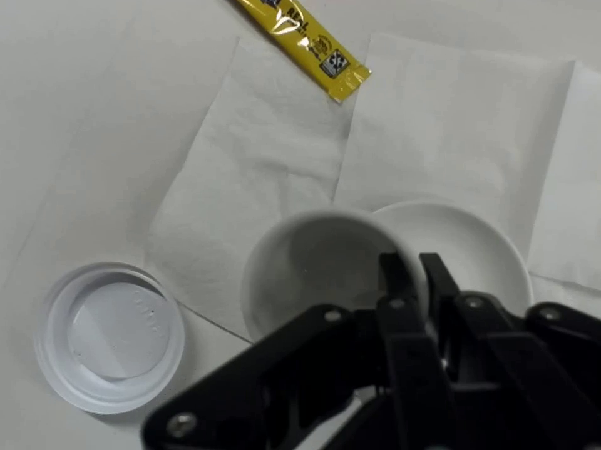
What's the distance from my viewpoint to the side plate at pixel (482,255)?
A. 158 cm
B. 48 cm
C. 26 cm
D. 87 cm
C. 26 cm
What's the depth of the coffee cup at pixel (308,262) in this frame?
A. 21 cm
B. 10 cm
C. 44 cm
A. 21 cm
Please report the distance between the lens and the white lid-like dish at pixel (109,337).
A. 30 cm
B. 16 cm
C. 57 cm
A. 30 cm
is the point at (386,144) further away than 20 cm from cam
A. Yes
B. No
A. Yes
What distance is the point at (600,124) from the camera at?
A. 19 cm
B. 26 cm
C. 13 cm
B. 26 cm
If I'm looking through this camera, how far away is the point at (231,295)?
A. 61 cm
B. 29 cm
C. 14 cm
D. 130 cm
B. 29 cm
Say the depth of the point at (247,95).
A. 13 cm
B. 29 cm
B. 29 cm
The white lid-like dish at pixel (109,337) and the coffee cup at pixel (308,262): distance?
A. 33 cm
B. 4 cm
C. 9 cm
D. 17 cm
D. 17 cm
